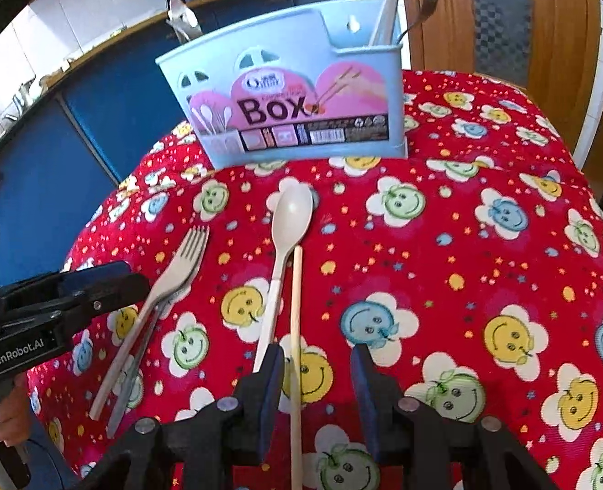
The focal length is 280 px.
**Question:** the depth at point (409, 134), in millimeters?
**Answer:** 250 millimeters

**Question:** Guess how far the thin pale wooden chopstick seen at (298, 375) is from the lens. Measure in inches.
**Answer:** 5.0 inches

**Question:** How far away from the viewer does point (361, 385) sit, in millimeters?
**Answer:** 90 millimeters

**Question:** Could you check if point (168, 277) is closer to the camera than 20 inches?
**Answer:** Yes

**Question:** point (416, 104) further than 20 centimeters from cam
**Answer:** Yes

